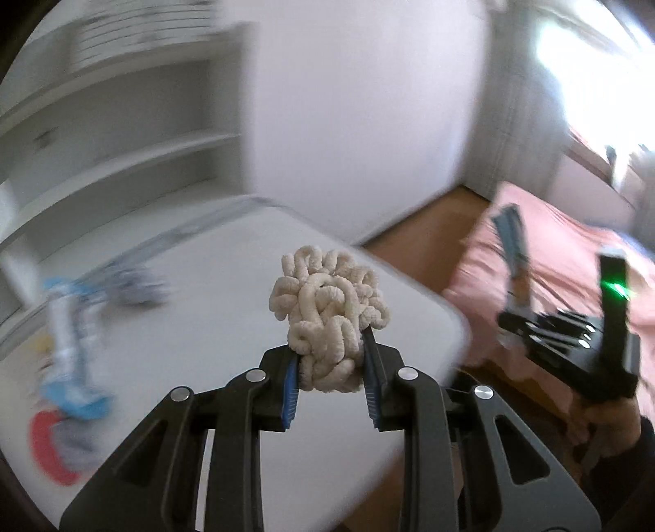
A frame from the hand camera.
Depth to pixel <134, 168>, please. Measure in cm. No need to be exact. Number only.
27
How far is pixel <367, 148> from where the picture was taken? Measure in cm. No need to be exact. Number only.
100
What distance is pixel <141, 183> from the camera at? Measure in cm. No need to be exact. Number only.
39
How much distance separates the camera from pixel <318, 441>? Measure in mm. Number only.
165
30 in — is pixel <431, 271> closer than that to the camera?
nope
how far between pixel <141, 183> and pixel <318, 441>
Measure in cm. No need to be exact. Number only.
54
